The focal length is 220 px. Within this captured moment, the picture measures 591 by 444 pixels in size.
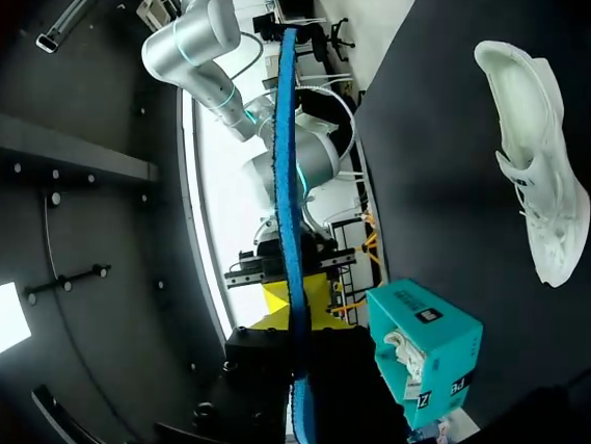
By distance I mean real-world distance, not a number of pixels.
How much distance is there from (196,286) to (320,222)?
6.785ft

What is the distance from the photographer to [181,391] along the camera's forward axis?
7.156 feet

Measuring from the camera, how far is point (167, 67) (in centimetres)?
27.4

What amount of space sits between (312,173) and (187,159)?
3095mm

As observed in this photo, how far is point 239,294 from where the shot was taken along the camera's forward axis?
3266 mm

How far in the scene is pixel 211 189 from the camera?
3.190m

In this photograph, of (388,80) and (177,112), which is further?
(177,112)

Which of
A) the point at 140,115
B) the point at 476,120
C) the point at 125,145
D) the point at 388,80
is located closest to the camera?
the point at 476,120

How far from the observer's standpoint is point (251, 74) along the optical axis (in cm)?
309.8

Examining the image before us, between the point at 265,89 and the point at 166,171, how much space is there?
1995 millimetres

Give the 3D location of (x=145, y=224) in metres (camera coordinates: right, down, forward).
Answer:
(-2.176, 0.027, 2.657)

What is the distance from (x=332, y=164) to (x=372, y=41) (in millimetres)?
2286

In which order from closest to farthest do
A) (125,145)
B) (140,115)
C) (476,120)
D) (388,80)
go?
(476,120) < (388,80) < (125,145) < (140,115)

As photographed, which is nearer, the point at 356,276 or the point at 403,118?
the point at 403,118

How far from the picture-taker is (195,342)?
2.909m

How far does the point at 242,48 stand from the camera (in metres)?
3.029

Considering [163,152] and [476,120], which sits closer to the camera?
[476,120]

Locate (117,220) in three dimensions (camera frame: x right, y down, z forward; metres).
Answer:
(-2.203, -0.016, 2.062)

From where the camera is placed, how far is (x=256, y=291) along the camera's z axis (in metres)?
3.260

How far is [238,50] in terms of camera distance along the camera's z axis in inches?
119.41

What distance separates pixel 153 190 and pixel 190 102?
5.054ft

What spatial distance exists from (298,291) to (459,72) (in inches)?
17.30

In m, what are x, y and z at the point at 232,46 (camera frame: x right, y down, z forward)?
(-0.114, -0.309, 0.283)
